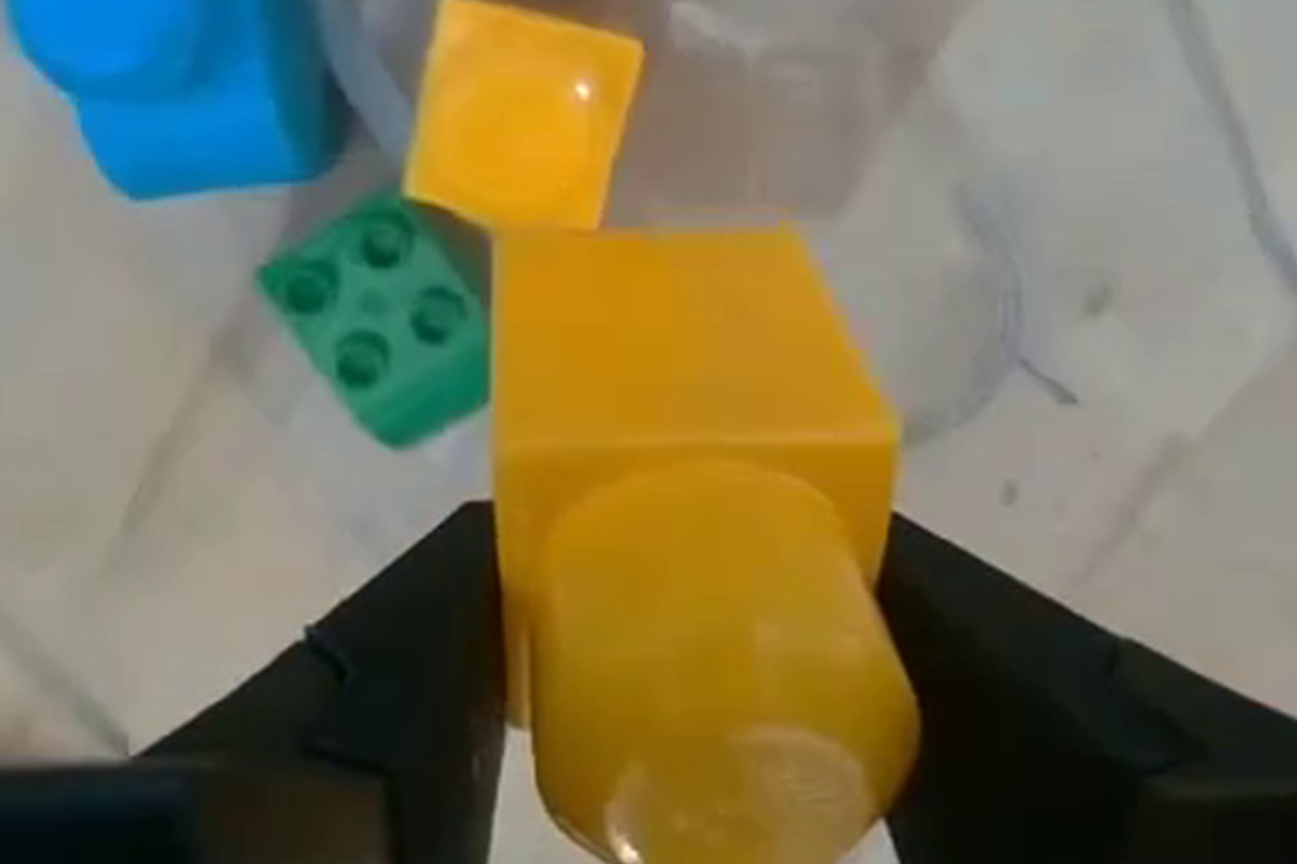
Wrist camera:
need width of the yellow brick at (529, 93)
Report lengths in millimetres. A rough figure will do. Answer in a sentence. Edge to edge, the yellow brick at (529, 93) spans 29 mm.
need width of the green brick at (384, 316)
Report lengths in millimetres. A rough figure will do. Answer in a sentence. Edge to edge, the green brick at (384, 316) spans 29 mm.
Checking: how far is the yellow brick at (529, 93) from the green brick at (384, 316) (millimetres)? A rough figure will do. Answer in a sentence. The real-world distance between the yellow brick at (529, 93) and the green brick at (384, 316) is approximately 48 mm.
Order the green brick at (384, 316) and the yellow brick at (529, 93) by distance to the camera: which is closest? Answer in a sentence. Weighing the green brick at (384, 316) against the yellow brick at (529, 93) for camera distance, the nearer is the yellow brick.
